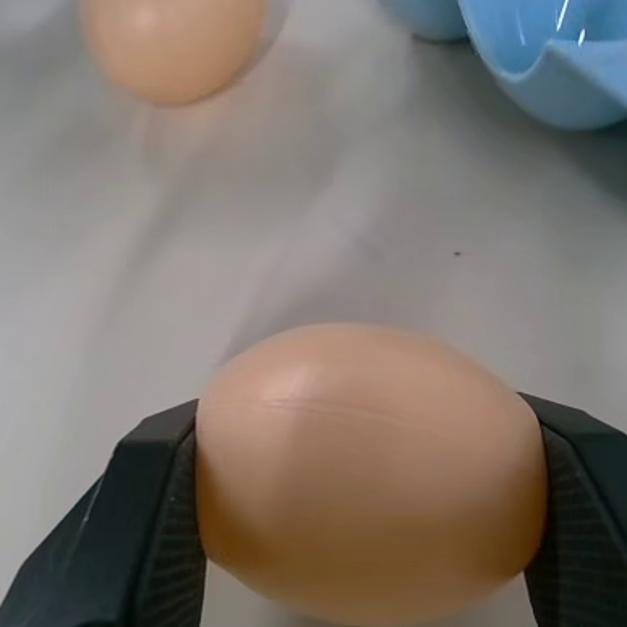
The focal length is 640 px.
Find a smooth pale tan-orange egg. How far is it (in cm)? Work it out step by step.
Location: (371, 467)
Edges: (196, 475), (545, 475)
Apparent size = 545 - 196 = 349 px
True size ≈ 4.3 cm
Depth = focal length × true size / apparent size = 640 × 4.3 / 349 = 7.9 cm
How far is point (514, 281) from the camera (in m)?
0.124
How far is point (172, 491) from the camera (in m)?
0.072
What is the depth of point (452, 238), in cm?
13.2
